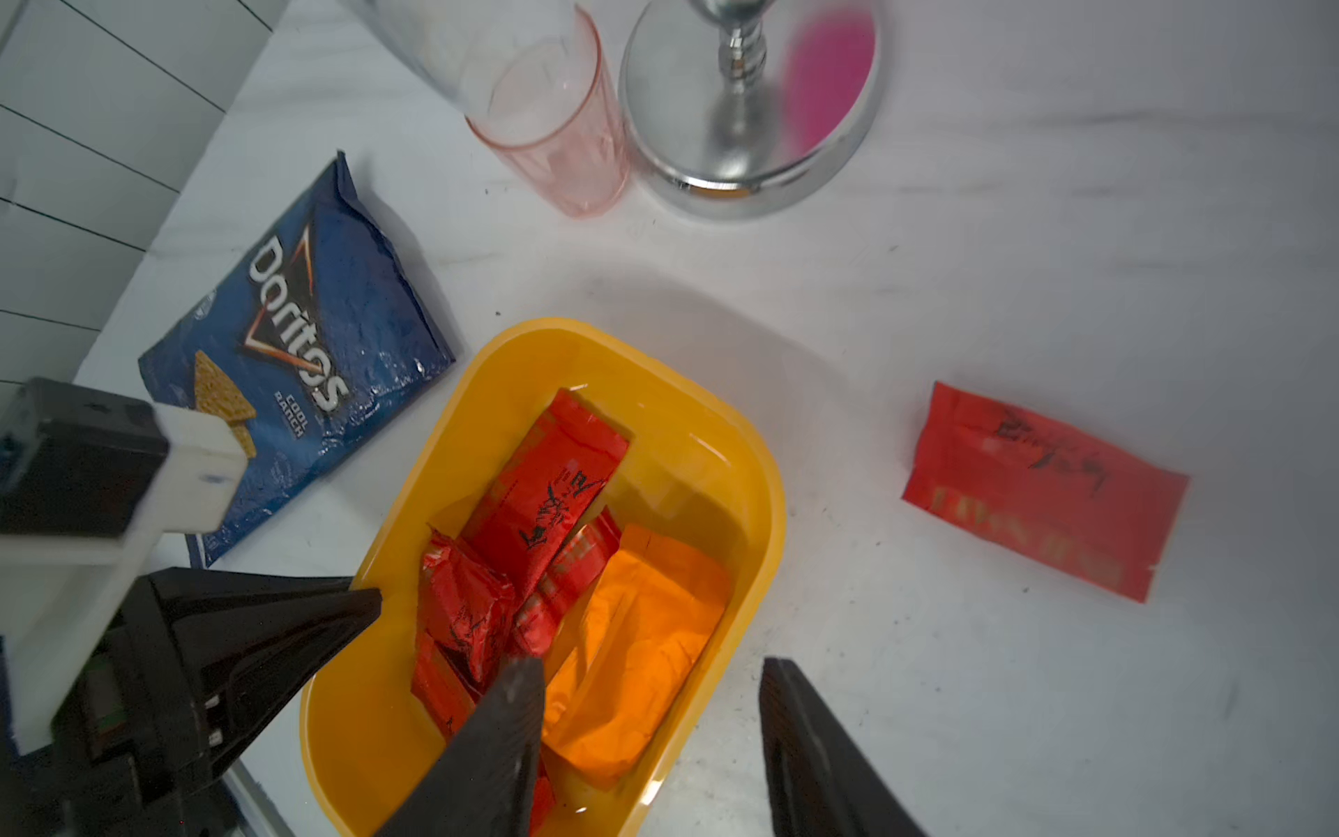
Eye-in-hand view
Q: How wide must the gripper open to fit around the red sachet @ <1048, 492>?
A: about 5.6 cm
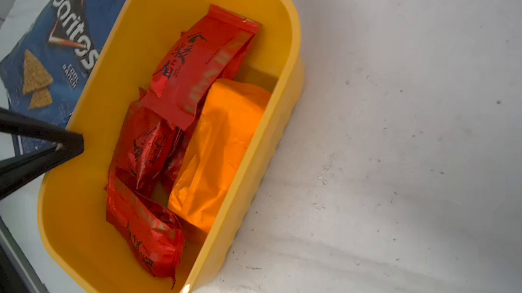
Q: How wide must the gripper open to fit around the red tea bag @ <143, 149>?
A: about 4.8 cm
